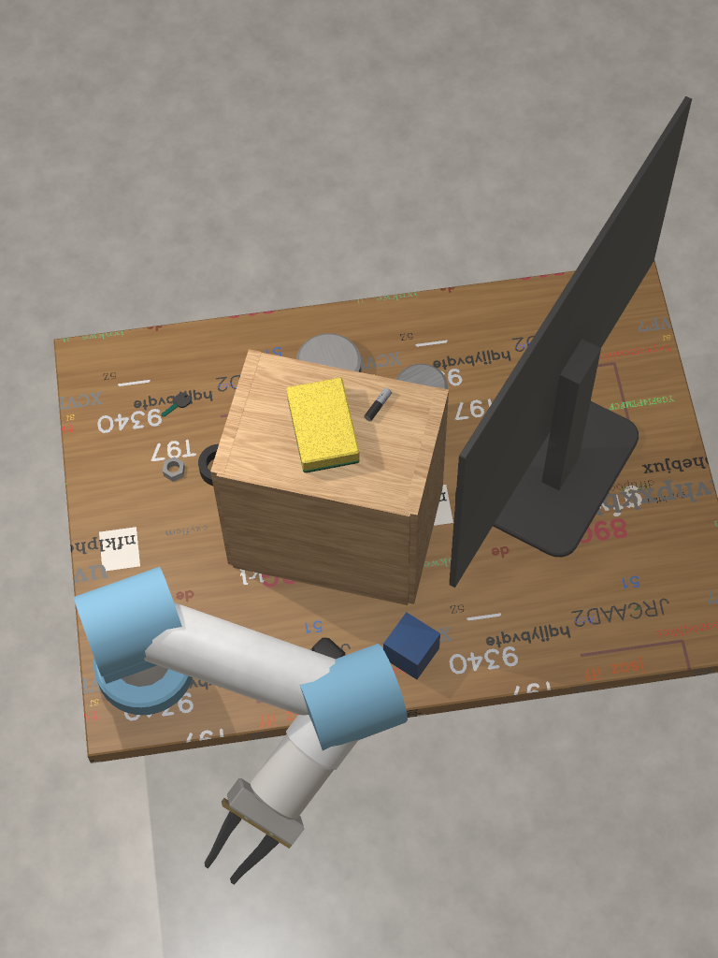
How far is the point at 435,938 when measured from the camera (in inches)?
104.31

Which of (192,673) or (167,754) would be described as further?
(167,754)

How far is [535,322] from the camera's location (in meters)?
2.420

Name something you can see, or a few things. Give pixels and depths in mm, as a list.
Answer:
- battery (378, 404): 2065 mm
- sponge (323, 425): 2035 mm

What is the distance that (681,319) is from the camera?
3127mm

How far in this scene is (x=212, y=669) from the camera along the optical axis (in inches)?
75.77

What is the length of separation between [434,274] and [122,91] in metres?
0.706

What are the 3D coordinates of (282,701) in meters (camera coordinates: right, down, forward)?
(-0.081, 0.237, 1.929)

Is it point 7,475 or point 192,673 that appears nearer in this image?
point 192,673

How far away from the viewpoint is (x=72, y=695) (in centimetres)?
282.9

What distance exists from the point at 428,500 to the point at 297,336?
398 mm

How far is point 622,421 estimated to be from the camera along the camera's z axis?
7.672 ft

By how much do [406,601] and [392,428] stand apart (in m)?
0.265

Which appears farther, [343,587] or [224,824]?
[343,587]

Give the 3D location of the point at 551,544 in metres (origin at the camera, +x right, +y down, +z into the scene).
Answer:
(0.240, 0.082, 2.260)

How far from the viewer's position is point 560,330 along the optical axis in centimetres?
194.7

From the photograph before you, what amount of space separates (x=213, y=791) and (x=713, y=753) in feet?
2.521

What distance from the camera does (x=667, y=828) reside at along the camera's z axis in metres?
2.720
